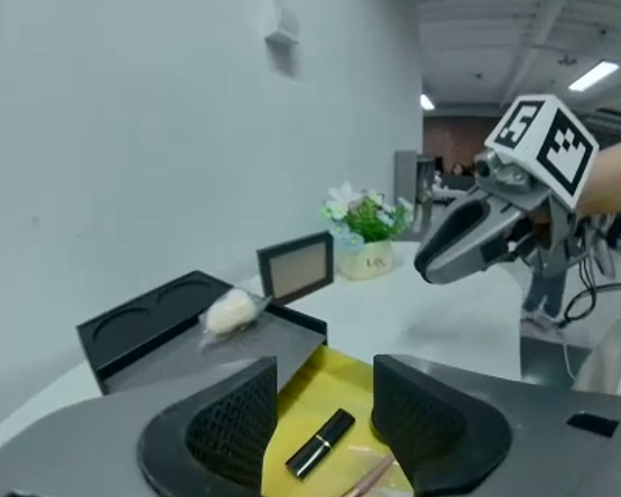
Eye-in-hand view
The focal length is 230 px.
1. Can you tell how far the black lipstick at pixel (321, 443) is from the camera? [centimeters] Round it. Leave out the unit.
17
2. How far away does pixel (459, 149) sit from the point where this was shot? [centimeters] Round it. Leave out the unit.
459
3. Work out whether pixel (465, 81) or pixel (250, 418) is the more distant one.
pixel (465, 81)
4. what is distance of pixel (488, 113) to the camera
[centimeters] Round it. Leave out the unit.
398
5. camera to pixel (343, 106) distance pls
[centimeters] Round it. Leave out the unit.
77
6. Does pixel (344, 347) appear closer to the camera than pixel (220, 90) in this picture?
Yes.
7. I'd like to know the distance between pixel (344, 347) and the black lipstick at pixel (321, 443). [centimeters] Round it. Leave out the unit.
15
